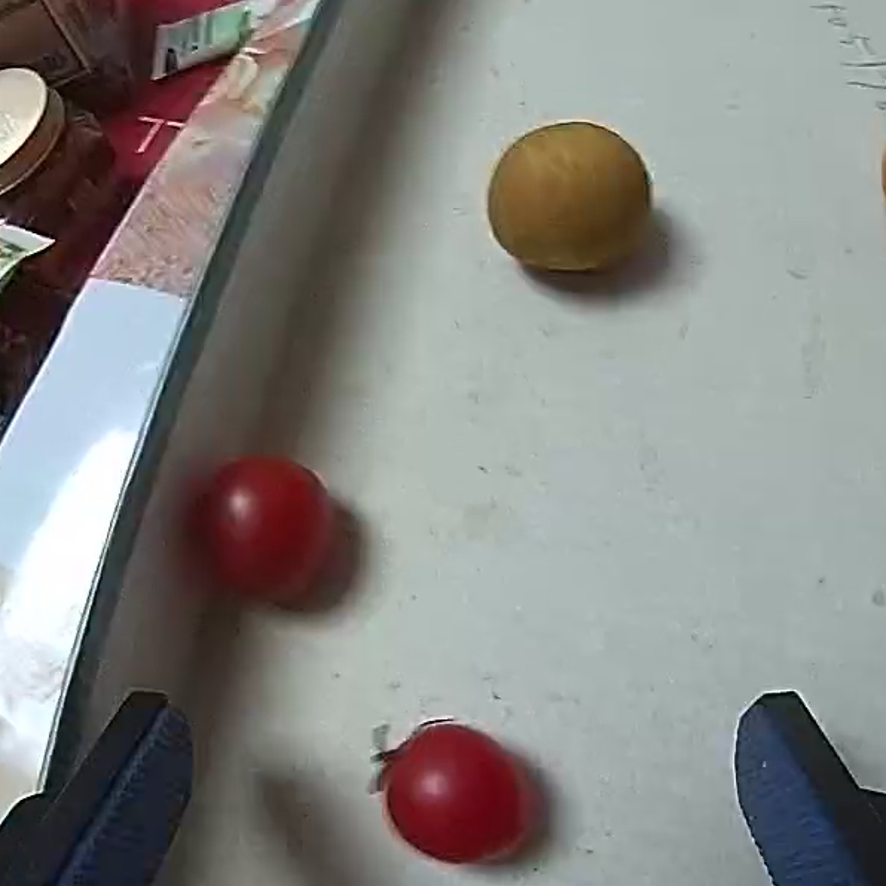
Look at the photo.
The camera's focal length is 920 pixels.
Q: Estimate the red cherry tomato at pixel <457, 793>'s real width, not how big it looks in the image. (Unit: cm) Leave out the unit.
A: 2.0
